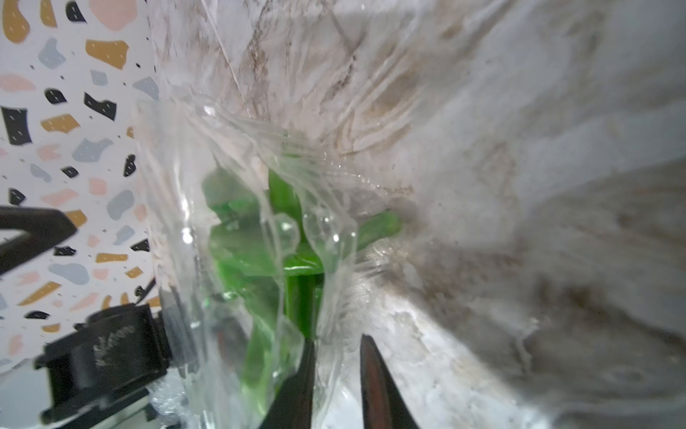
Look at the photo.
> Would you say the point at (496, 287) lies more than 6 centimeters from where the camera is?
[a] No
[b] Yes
[b]
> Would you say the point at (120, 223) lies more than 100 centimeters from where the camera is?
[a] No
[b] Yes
[a]
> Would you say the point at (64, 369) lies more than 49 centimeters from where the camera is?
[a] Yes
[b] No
[b]
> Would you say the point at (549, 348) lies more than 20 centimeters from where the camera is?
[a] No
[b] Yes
[a]
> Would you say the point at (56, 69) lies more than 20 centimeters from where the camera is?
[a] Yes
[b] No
[a]
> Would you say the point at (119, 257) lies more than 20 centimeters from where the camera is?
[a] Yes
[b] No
[a]
